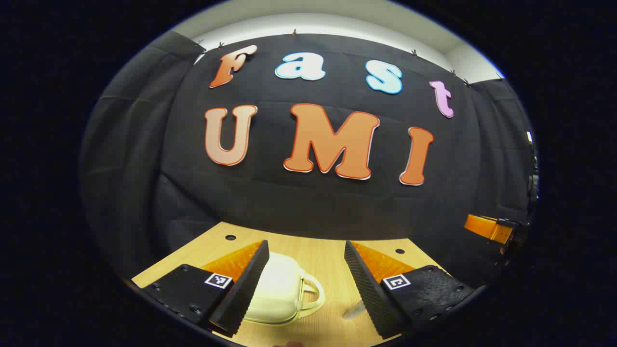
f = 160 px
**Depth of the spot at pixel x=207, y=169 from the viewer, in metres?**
approx. 0.702 metres

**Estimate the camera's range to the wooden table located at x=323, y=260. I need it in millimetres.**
approx. 640 millimetres

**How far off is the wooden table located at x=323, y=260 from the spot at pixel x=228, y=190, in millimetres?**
approx. 625 millimetres

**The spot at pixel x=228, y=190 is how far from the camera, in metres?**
approx. 0.730 metres

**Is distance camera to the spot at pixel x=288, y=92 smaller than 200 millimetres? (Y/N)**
N

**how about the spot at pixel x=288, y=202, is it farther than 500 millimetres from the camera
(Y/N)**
Y

